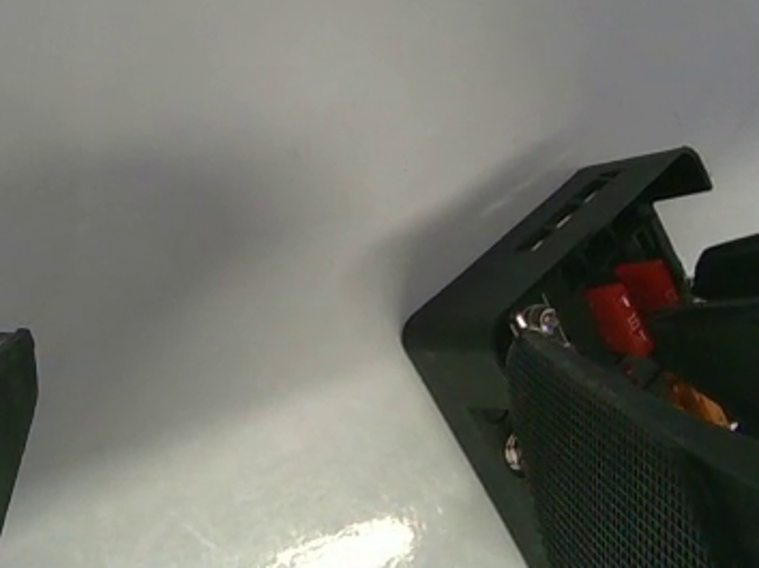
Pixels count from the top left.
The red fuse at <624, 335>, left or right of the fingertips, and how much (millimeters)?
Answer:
Should be 94 millimeters to the right.
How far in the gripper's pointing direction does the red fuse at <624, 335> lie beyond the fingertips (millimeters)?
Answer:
The red fuse at <624, 335>: 32 millimeters.
